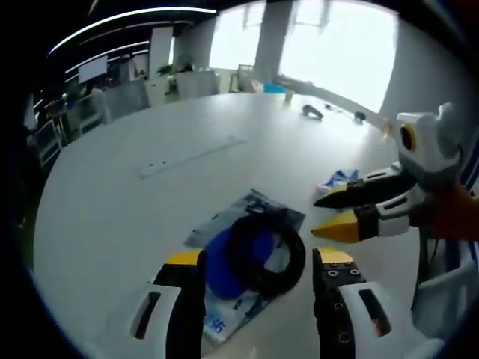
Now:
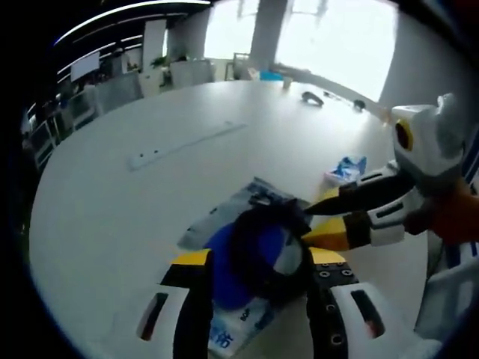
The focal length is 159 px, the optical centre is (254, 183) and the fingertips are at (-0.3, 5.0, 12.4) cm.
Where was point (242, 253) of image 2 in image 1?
[238, 252]
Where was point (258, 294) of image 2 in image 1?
[250, 287]
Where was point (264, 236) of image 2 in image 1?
[258, 239]
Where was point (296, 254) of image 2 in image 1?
[285, 256]
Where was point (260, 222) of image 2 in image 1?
[255, 227]
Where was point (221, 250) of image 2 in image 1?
[221, 249]
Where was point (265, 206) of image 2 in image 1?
[259, 213]
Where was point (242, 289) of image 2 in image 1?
[237, 283]
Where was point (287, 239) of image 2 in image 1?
[277, 243]
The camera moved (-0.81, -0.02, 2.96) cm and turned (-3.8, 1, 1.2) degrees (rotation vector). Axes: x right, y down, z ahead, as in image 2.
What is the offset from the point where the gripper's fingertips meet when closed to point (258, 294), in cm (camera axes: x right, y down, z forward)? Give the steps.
In image 1: (250, 287)
Lens distortion: significant, but it mostly cancels in the depth
Corrected for the turn = (250, 287) rotated by (3.8, -1, -1.2) degrees = (249, 273)
Parallax in y = 273 - 294 = -21 px
Pixels from centre = 273 - 183 = 90 px
Depth = (focal length * move down - pixels from centre * move ahead) / parallax = (159 * (-0.02) - 90 * 2.96) / (-21) = (-3.18 - 266.4) / (-21) = -269.58 / (-21) = 12.8 cm
Right of the camera ~ 0.4 cm
Down from the camera ~ 10.8 cm
Offset = (right, down, depth) - fingertips = (0.4, 10.8, 12.8) - (-0.3, 5.0, 12.4) = (0.7, 5.8, 0.4) cm
Would closing now pinch that exact spot? no
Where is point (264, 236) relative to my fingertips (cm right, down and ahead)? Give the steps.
In image 1: (258, 239)
Lens distortion: small
Corrected for the turn = (258, 239) rotated by (3.8, -1, -1.2) degrees = (256, 227)
Parallax in y = 227 - 236 = -9 px, too small to triangulate
Depth ~ 17.6 cm
Right of the camera ~ 1.2 cm
Down from the camera ~ 6.1 cm
Offset = (right, down, depth) - fingertips = (1.2, 6.1, 17.6) - (-0.3, 5.0, 12.4) = (1.5, 1.1, 5.2) cm
Would closing now pinch that exact spot? no
